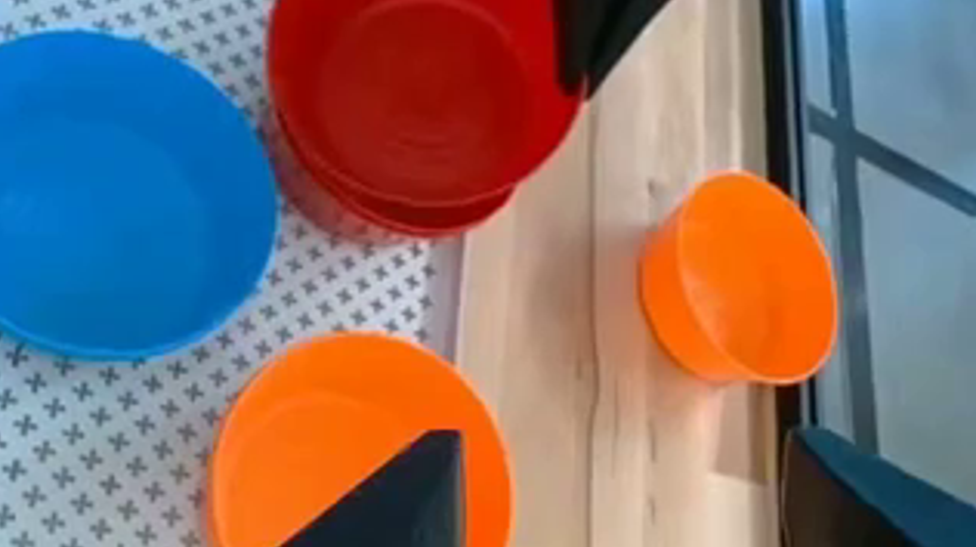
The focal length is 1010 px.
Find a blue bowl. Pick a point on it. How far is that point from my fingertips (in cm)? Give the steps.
Where the fingertips would meet: at (651, 486), depth: about 10.9 cm
Blue bowl: at (88, 168), depth: about 38.4 cm
Forward = object depth - fingertip depth = 38.4 - 10.9 = 27.5 cm
Right of the fingertips: about -18.9 cm
Down from the fingertips: about -7.5 cm
Total distance = sqrt(forward^2 + right^2 + down^2) = sqrt(27.5^2 + (-18.9)^2 + (-7.5)^2) = 34.2 cm
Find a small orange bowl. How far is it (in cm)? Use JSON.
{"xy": [739, 301], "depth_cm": 58.8}
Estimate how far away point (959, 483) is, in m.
2.125
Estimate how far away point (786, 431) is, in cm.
57.5
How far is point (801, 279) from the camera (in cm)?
58.1
